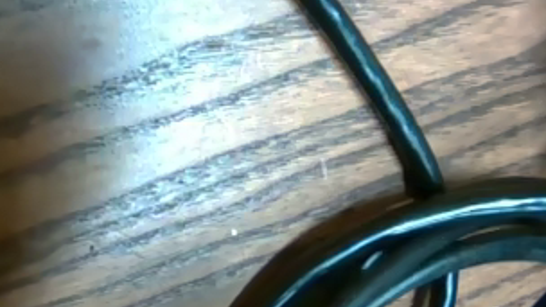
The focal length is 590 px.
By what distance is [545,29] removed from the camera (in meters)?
0.120

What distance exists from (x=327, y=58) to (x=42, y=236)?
0.055m

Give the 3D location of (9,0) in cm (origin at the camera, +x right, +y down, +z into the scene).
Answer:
(-3.7, -2.2, 8.1)

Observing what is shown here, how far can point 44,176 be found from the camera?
85mm

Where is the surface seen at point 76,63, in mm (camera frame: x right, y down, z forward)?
(-29, -13, 85)

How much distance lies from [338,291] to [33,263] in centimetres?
5.2

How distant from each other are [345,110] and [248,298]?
37mm

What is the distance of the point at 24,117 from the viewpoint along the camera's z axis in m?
0.083

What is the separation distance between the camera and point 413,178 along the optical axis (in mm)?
111

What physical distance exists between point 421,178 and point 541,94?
0.031 m

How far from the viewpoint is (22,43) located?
0.269 ft

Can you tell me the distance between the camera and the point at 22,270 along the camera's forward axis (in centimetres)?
8.5

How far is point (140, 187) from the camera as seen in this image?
9.1 centimetres

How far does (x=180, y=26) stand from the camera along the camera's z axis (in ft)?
0.300

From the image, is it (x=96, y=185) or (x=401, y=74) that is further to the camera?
(x=401, y=74)

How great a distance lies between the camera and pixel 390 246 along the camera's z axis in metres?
0.105

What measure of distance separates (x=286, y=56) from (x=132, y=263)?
1.66 inches

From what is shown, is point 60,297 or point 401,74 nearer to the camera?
point 60,297

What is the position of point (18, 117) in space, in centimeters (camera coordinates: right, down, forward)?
(-3.7, -0.5, 8.3)

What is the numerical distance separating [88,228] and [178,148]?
0.019 meters
